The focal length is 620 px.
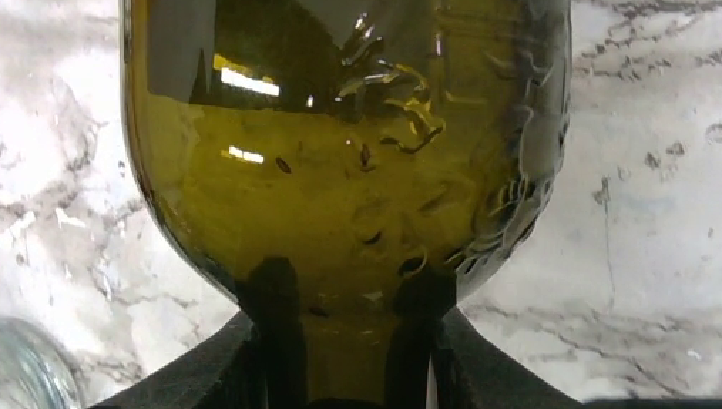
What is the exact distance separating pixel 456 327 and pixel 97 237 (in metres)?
0.216

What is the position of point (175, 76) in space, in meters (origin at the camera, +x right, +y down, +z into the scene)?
(-0.029, -0.020, 0.098)

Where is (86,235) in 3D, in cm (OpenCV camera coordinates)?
(-12.4, 1.4, 28.1)

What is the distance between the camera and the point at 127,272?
10.84 inches

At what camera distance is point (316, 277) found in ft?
0.336

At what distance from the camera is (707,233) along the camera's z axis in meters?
0.182

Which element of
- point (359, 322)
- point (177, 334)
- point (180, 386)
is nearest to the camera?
point (180, 386)

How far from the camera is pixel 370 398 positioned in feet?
0.370

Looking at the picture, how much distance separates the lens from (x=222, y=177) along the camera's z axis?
9.8cm

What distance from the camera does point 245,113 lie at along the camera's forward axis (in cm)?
9.5

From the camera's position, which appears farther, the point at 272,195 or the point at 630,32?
the point at 630,32

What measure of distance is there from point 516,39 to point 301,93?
0.035 m

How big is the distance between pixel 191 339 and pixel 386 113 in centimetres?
20.4

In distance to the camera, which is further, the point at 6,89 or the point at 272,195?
the point at 6,89

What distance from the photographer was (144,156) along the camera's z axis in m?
0.106

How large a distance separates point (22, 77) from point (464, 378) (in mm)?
266

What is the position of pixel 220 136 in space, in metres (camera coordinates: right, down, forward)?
(-0.022, -0.011, 0.097)

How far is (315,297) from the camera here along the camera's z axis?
105 mm

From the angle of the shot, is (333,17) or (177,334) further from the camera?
(177,334)

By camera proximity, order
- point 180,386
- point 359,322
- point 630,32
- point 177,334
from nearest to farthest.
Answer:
1. point 180,386
2. point 359,322
3. point 630,32
4. point 177,334

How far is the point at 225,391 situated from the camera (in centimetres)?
8.5

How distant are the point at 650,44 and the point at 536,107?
0.100m

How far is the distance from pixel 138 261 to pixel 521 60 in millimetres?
217
